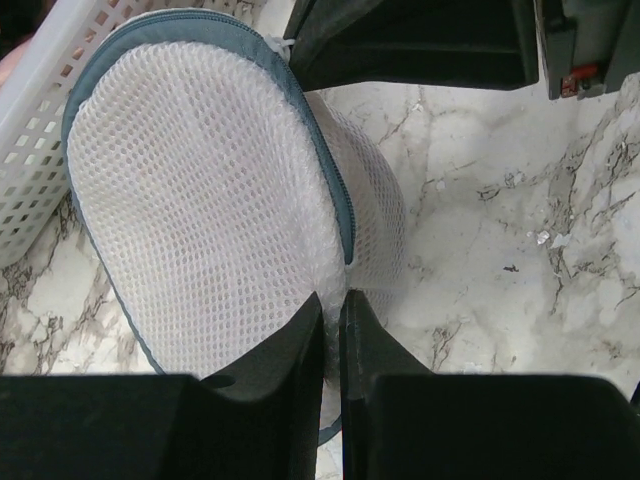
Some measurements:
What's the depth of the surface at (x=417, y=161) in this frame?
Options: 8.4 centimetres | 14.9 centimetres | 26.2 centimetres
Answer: 26.2 centimetres
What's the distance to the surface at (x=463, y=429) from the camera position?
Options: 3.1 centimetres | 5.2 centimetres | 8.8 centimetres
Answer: 3.1 centimetres
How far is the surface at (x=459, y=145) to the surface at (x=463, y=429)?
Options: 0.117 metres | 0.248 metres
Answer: 0.248 metres
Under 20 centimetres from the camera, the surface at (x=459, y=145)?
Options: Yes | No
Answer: No
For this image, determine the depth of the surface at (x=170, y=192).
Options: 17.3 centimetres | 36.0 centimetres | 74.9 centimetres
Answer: 17.3 centimetres
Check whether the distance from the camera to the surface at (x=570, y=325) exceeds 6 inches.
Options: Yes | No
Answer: Yes
